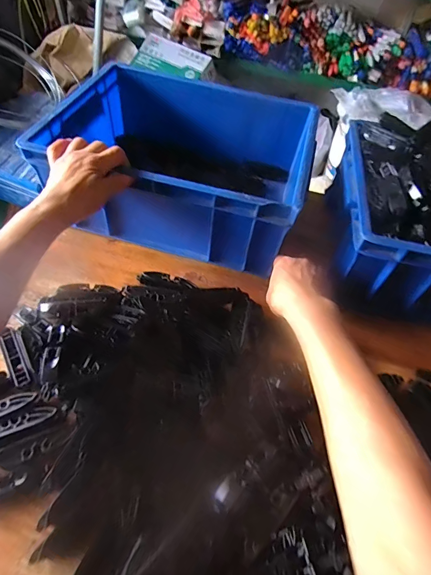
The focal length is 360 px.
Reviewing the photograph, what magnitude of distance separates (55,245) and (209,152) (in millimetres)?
304

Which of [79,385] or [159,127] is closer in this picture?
[79,385]

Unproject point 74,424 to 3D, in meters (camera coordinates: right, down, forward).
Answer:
(-0.133, 0.129, 0.336)

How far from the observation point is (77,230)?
0.51 metres

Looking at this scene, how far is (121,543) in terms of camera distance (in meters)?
0.28

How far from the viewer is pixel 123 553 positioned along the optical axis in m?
0.27

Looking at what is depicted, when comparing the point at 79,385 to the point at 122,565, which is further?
the point at 79,385

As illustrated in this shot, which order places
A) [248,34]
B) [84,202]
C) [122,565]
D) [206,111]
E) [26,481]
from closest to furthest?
[122,565]
[26,481]
[84,202]
[206,111]
[248,34]

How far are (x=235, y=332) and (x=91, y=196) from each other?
0.682 ft

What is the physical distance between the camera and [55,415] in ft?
1.11

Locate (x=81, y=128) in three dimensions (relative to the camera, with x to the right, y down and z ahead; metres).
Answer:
(-0.193, -0.229, 0.516)

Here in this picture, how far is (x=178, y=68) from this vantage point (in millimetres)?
1443

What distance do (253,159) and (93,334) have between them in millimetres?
405

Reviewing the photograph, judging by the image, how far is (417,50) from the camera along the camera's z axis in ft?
4.85

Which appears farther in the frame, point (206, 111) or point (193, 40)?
point (193, 40)

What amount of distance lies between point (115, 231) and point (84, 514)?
13.41 inches

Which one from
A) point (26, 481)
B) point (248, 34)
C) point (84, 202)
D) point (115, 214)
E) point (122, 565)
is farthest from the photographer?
point (248, 34)

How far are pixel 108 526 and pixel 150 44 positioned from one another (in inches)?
67.33

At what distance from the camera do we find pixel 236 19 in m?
1.51

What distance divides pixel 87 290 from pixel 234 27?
1.59 m

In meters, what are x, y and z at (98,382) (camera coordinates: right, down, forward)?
(-0.115, 0.093, 0.350)

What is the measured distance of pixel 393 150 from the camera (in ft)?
1.55

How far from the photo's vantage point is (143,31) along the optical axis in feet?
5.21
